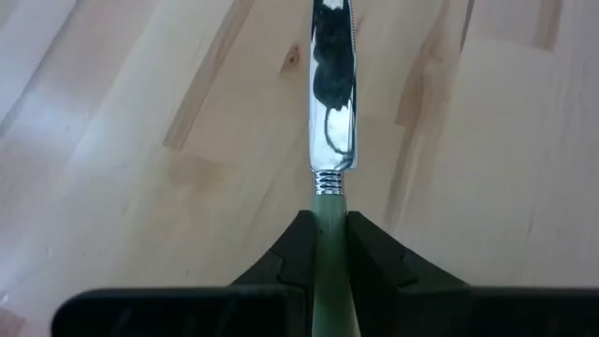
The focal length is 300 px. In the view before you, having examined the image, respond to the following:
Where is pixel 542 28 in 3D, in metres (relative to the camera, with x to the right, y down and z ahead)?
(0.126, -0.075, 0.158)

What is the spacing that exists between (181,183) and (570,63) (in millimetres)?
205

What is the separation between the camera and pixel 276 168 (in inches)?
5.84

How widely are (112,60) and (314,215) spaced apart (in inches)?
6.11

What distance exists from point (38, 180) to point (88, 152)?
2.8 centimetres

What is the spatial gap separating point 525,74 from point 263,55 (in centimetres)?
13.6

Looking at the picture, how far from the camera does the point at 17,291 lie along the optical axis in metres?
0.141

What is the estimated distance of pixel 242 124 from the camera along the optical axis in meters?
0.156

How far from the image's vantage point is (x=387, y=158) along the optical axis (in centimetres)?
14.5

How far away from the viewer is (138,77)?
6.63 inches

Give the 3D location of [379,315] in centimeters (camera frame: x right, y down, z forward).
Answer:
(1.8, 3.3, 7.0)

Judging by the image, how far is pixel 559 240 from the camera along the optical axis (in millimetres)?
130

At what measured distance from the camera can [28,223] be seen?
0.150m

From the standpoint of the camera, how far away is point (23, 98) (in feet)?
0.557

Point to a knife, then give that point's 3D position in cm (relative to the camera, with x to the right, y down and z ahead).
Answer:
(331, 111), at (1.1, -2.1, 10.8)

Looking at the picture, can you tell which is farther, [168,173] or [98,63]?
[98,63]

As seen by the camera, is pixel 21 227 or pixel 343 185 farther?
pixel 21 227
